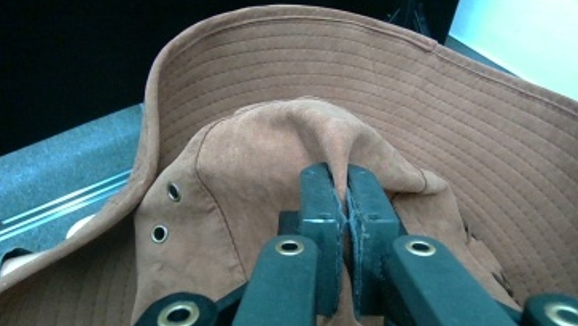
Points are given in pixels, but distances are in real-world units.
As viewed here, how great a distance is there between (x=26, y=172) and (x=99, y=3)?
0.75 meters

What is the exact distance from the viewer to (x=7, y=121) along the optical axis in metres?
1.19

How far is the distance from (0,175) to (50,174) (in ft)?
0.63

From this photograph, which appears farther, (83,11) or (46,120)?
(46,120)

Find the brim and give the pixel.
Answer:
(476, 99)

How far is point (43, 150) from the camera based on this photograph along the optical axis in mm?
1432

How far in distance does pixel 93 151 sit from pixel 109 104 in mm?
219

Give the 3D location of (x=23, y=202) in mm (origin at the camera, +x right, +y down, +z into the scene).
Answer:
(-951, 143, 1270)

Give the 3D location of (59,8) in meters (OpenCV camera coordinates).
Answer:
(-0.647, -0.437, 1.009)

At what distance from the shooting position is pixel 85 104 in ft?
4.21

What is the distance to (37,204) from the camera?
126.3cm

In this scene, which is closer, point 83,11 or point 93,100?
point 83,11

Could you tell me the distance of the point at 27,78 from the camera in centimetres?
111.5

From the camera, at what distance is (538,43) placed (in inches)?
49.33

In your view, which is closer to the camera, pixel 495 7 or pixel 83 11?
pixel 83 11

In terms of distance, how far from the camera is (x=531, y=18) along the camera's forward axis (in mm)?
1235

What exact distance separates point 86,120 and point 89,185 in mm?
250

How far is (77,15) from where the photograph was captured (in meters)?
1.04
